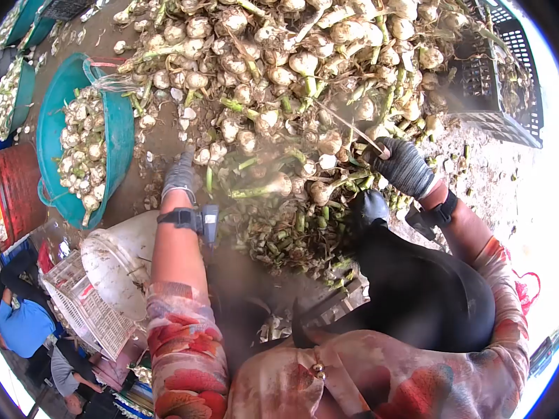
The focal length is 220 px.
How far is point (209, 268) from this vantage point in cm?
64.5

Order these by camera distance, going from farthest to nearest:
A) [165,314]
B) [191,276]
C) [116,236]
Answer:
[116,236]
[191,276]
[165,314]

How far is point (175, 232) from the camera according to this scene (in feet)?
1.011

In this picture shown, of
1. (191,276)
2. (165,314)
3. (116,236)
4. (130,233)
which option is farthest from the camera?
(130,233)

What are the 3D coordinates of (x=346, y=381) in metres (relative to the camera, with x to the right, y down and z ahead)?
(0.069, 0.165, 0.150)

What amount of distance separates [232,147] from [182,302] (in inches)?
14.48

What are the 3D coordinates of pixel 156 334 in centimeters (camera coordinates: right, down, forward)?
(-16.0, 16.5, 21.4)

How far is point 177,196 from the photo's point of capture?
33.2 centimetres

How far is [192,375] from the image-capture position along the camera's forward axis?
16.7 centimetres

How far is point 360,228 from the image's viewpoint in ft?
1.645

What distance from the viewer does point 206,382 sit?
0.553 feet

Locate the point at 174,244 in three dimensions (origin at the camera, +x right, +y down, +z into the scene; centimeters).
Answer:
(-16.0, 5.4, 29.9)

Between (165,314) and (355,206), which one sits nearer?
(165,314)

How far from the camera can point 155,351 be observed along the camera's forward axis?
7.85 inches

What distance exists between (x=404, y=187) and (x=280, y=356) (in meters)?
0.306

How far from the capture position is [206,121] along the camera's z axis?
0.481m

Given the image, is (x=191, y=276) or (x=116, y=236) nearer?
(x=191, y=276)

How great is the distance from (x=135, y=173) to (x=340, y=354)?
688mm

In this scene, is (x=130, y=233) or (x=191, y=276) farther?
(x=130, y=233)

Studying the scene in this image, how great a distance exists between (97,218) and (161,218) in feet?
1.008

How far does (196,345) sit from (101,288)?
472 millimetres

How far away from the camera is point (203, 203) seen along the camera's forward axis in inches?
22.19

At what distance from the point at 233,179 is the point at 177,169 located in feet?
0.593
